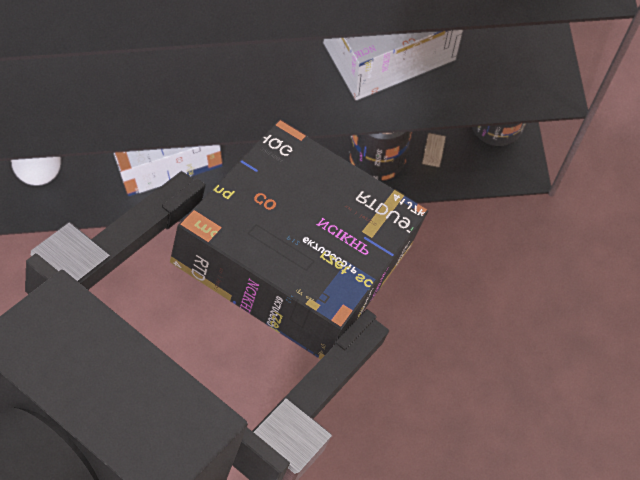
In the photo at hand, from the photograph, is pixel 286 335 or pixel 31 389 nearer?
pixel 31 389

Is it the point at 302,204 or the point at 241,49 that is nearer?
the point at 302,204

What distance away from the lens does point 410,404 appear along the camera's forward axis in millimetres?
1227

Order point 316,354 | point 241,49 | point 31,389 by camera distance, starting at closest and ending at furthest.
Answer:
point 31,389, point 316,354, point 241,49

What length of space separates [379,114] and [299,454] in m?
0.793

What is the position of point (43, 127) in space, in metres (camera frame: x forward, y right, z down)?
(1.144, -0.291, -0.118)

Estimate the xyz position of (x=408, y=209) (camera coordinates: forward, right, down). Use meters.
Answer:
(0.472, 0.038, -0.013)

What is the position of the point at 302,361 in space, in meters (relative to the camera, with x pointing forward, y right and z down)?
(1.244, -0.020, 0.139)

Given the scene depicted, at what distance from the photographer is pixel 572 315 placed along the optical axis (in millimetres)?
1273

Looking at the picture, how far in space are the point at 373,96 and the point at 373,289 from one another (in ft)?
2.416

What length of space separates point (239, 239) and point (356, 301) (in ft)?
0.176

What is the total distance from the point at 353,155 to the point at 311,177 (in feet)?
2.769

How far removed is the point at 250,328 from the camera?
49.57 inches

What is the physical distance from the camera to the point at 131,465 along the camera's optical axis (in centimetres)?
35.9

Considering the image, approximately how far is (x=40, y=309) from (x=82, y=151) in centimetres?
77.0

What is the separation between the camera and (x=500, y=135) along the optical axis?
132.4 centimetres

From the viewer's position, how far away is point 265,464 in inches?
15.31

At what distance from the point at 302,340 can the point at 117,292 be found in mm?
861

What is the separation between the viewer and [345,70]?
3.785 ft

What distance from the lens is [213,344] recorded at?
4.103ft

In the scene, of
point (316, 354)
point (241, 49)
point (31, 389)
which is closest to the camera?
point (31, 389)

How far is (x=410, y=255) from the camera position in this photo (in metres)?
1.299
